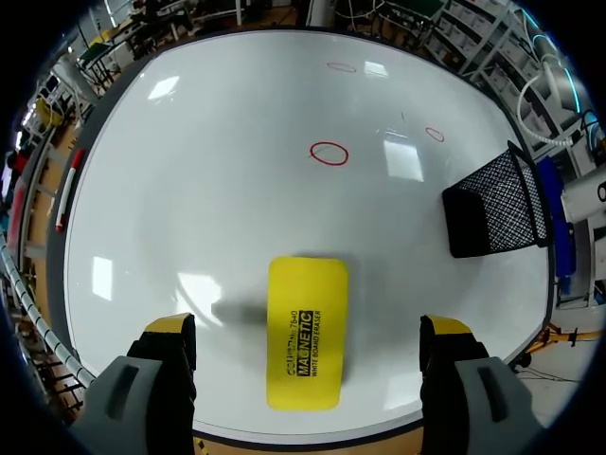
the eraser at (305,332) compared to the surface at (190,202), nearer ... the eraser at (305,332)
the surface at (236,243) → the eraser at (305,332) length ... 81 mm
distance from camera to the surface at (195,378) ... 114 mm
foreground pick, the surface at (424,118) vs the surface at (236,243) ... the surface at (236,243)
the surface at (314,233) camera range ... 150 mm
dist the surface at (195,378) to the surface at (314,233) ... 162 mm
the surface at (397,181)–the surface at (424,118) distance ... 123 mm
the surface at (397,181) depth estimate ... 167 mm
